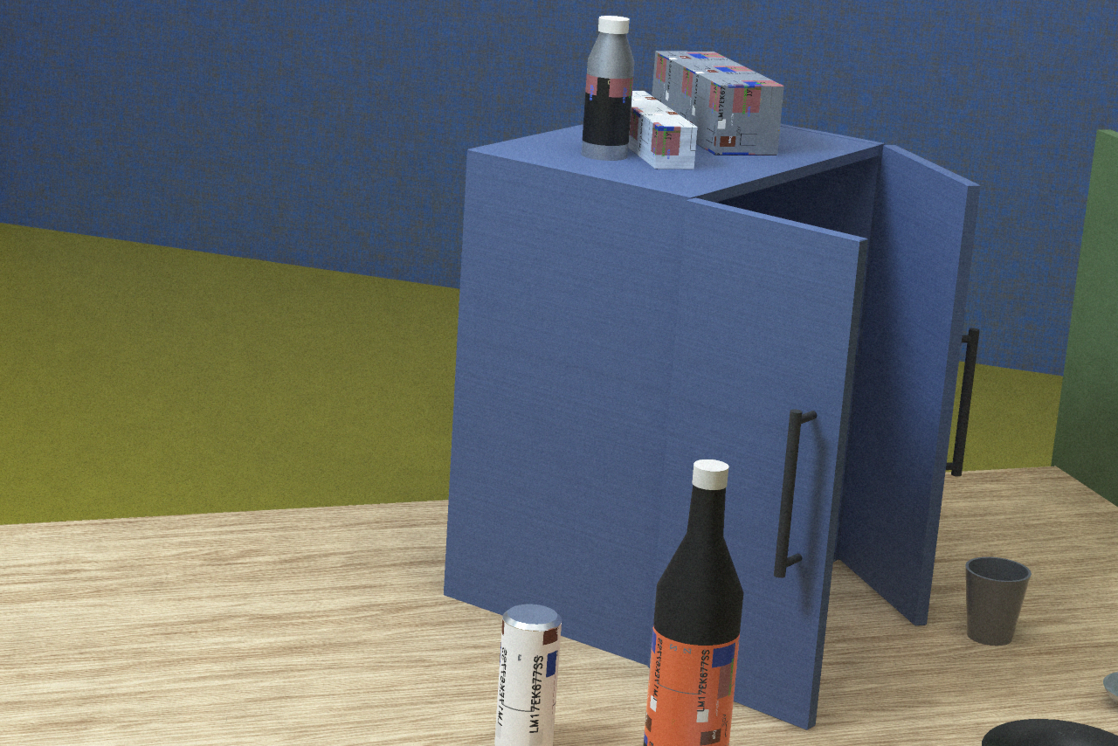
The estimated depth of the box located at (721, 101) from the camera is 2.3 m.
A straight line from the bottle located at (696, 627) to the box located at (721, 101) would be 0.6 m long.
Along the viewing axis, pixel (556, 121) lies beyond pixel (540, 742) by 3.6 m.
